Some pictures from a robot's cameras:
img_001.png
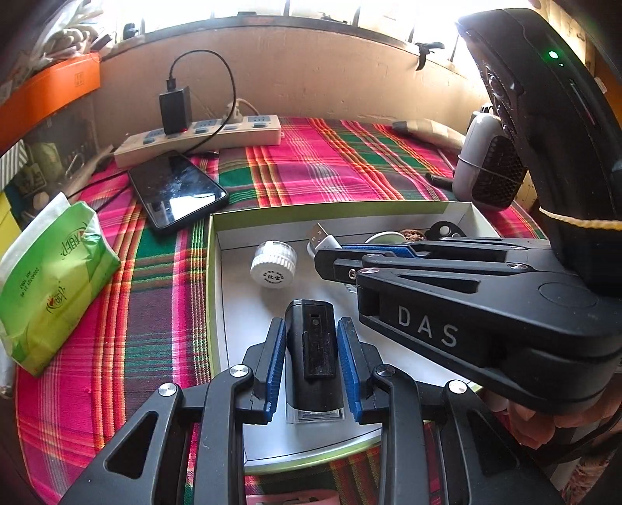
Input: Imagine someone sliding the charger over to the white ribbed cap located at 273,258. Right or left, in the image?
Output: Right
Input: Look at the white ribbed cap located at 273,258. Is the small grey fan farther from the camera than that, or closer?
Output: Farther
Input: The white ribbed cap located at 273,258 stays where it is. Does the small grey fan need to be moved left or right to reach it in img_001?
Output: Left
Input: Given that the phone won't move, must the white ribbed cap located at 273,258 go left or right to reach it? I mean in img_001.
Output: Left
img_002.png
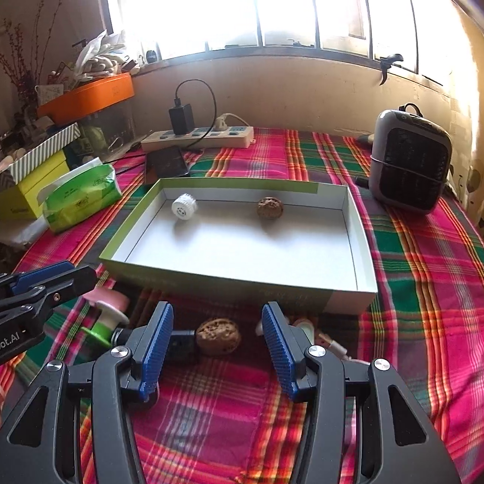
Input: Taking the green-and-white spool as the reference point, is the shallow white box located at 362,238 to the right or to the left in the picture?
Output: Right
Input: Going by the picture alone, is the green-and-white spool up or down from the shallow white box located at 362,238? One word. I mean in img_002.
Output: Down
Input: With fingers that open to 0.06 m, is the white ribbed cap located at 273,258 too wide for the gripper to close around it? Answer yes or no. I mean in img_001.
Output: No
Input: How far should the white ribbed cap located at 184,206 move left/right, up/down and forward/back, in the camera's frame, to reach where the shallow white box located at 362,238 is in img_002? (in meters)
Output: Right by 0.168 m, down by 0.040 m and back by 0.080 m
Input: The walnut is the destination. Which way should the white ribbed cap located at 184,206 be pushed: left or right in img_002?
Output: Right
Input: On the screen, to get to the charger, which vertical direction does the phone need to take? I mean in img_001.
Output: Up
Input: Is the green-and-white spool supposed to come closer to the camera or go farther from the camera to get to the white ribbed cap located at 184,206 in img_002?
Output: Farther
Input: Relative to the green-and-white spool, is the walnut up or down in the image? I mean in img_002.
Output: Up
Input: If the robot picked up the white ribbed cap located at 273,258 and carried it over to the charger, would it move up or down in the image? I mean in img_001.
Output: Up
